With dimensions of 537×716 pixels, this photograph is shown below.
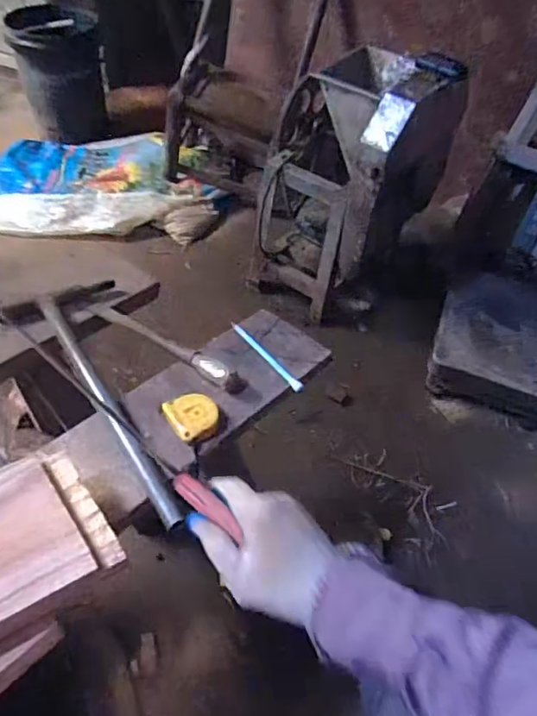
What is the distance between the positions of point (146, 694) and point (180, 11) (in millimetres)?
2093

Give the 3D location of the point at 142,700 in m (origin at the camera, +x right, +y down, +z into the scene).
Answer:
(-0.192, 0.524, 0.816)

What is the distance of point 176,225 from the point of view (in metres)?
1.655

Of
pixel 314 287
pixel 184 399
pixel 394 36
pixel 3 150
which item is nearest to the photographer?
pixel 184 399

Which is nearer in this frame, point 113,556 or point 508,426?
point 113,556

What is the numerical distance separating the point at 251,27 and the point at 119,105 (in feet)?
1.929

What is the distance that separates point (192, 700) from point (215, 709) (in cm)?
3.9

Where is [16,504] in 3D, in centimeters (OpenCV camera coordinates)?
(-22.6, 13.1, 47.8)

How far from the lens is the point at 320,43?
1.619 metres

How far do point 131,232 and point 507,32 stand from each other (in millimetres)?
1202

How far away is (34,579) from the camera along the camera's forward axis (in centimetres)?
43.0

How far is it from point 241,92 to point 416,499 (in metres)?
1.444

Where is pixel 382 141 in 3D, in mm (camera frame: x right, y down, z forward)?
(231, -436, 1074)

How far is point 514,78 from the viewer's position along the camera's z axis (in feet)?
4.899

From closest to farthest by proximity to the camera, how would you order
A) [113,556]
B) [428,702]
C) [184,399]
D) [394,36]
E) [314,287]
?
[428,702] < [113,556] < [184,399] < [314,287] < [394,36]

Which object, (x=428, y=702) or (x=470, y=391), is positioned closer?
(x=428, y=702)

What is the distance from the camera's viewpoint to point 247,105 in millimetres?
1810

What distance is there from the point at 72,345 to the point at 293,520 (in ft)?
1.326

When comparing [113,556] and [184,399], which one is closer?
[113,556]

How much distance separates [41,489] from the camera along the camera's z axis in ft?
1.607

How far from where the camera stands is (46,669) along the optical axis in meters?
0.826

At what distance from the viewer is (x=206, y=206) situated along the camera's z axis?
1.727 m

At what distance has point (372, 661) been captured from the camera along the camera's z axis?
0.372m
